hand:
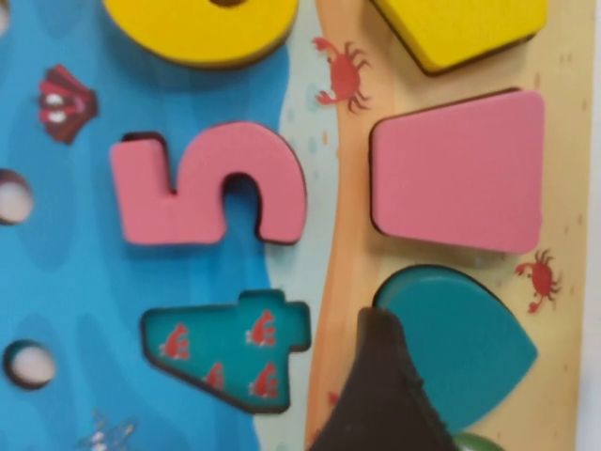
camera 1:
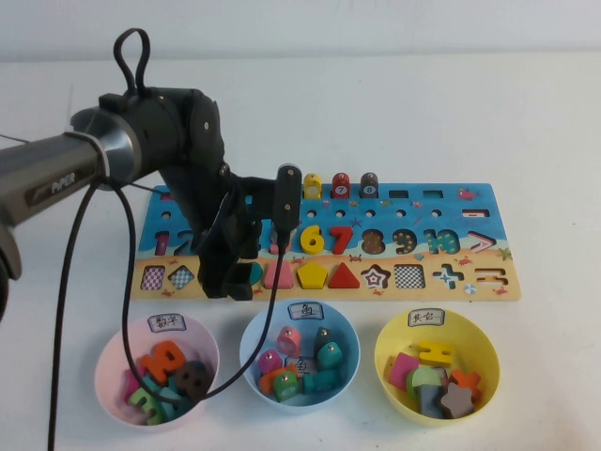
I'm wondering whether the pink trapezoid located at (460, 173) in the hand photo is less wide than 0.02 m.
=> no
